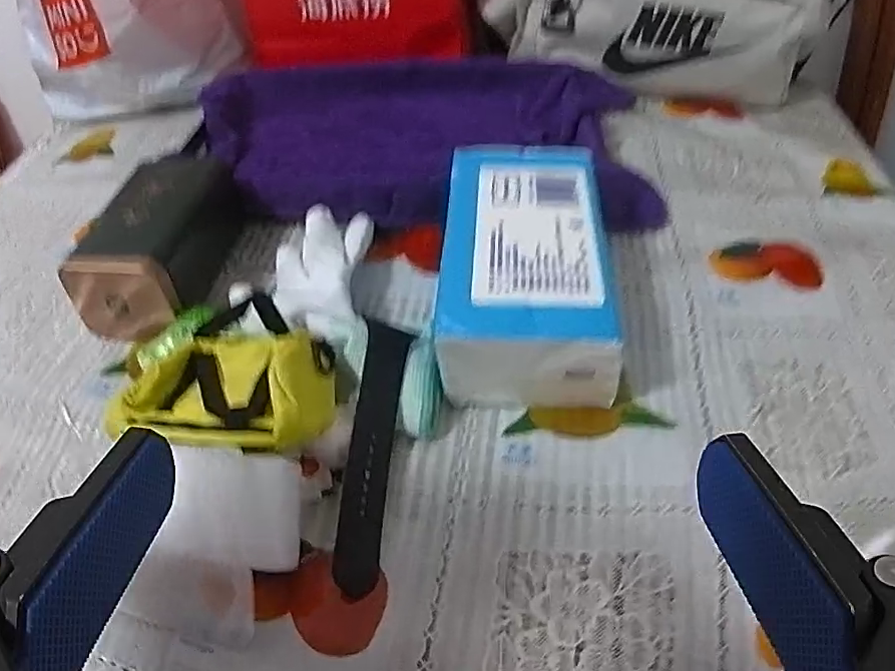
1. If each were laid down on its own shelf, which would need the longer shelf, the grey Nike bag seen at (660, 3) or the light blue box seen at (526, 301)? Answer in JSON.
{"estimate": "the grey Nike bag"}
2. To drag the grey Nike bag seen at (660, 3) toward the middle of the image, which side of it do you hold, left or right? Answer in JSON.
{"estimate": "left"}
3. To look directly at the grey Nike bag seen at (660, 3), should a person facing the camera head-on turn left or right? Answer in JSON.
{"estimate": "left"}
